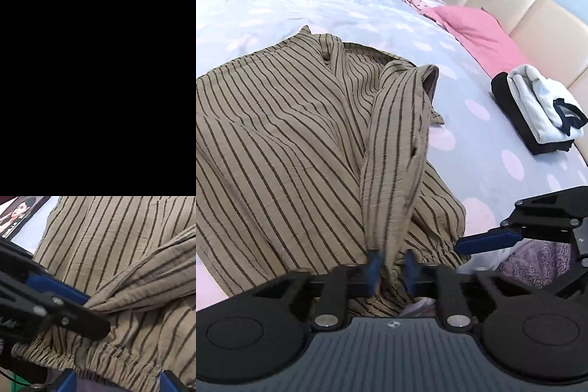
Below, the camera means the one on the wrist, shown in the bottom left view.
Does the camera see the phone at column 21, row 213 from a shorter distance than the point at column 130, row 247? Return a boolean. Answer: False
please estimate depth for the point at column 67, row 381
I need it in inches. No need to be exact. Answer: Somewhere near 4in.
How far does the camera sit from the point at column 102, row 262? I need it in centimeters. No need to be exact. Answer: Roughly 25cm.
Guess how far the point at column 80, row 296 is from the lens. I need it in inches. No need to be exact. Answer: 7in from the camera.
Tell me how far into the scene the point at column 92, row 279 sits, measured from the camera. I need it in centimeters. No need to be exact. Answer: I'd say 24cm.
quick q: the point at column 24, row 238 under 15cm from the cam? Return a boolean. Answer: False
